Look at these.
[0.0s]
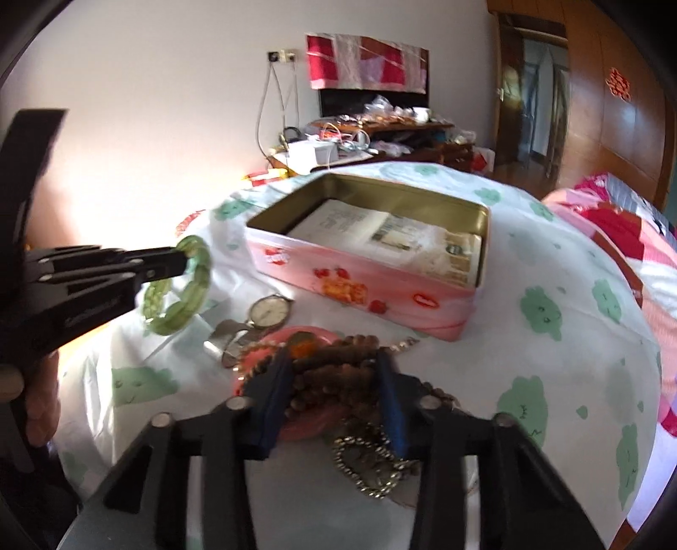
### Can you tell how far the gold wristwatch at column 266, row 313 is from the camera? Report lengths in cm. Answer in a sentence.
By my estimate, the gold wristwatch at column 266, row 313 is 18.7 cm from the camera.

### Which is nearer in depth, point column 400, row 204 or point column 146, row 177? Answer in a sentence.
Measured from the camera, the closer of point column 400, row 204 and point column 146, row 177 is point column 400, row 204.

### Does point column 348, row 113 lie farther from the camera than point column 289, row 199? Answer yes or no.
yes

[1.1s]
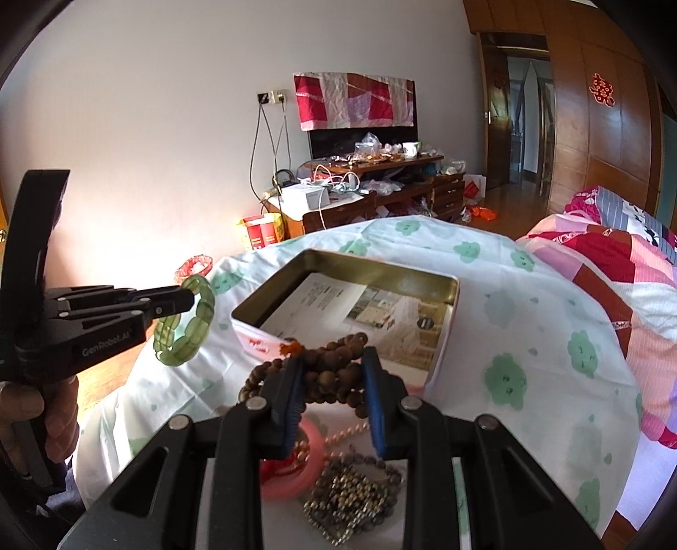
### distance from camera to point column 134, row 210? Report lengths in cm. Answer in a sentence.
The scene depth at point column 134, row 210 is 106.5 cm.

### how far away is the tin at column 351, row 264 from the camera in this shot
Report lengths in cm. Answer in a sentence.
The range from the camera to the tin at column 351, row 264 is 31.6 cm.

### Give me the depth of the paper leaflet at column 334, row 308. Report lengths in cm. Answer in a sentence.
The paper leaflet at column 334, row 308 sits 30.2 cm from the camera.

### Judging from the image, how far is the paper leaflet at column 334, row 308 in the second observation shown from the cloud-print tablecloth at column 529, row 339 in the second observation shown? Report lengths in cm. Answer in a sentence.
The straight-line distance between the paper leaflet at column 334, row 308 in the second observation shown and the cloud-print tablecloth at column 529, row 339 in the second observation shown is 22.9 cm.

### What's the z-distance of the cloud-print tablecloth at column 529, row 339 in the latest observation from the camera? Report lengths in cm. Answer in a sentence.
The cloud-print tablecloth at column 529, row 339 in the latest observation sits 21.6 cm from the camera.

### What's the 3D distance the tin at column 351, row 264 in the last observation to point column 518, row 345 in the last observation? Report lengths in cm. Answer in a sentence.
The straight-line distance between the tin at column 351, row 264 in the last observation and point column 518, row 345 in the last observation is 21.8 cm.

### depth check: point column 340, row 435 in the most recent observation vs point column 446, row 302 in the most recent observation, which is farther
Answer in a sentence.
Of point column 340, row 435 in the most recent observation and point column 446, row 302 in the most recent observation, the more remote from the camera is point column 446, row 302 in the most recent observation.

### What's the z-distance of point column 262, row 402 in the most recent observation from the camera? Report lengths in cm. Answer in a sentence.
The scene depth at point column 262, row 402 in the most recent observation is 7.6 cm.

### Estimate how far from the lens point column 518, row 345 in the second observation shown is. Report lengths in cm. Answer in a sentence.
The estimated depth of point column 518, row 345 in the second observation shown from the camera is 21.4 cm.

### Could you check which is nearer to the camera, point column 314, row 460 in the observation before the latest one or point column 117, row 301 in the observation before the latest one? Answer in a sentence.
Depth-wise, of point column 314, row 460 in the observation before the latest one and point column 117, row 301 in the observation before the latest one, the nearer is point column 117, row 301 in the observation before the latest one.

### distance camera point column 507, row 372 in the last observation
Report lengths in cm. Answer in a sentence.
Point column 507, row 372 in the last observation sits 19.3 cm from the camera.

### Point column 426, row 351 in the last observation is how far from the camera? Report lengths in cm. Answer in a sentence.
By my estimate, point column 426, row 351 in the last observation is 23.3 cm from the camera.

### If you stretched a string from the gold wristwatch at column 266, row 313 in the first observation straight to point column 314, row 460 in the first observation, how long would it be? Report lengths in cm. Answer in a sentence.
Between the gold wristwatch at column 266, row 313 in the first observation and point column 314, row 460 in the first observation, the distance is 10.9 cm.

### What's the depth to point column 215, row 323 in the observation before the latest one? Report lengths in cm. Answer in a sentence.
From where the picture was taken, point column 215, row 323 in the observation before the latest one is about 18.4 cm away.

